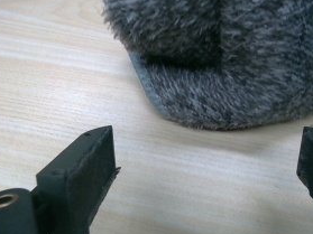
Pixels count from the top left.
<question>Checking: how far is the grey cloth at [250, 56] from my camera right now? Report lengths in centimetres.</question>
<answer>Approximately 10.6 centimetres.</answer>
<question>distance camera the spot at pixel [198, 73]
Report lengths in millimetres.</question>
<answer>Approximately 138 millimetres.</answer>
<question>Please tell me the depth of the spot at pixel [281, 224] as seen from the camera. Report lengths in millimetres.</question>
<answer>Approximately 101 millimetres.</answer>
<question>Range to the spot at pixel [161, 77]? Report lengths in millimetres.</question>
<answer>Approximately 128 millimetres.</answer>
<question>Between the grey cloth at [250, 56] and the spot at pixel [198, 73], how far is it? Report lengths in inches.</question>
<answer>Approximately 1.5 inches.</answer>
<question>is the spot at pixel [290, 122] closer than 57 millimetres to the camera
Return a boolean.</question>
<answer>False</answer>
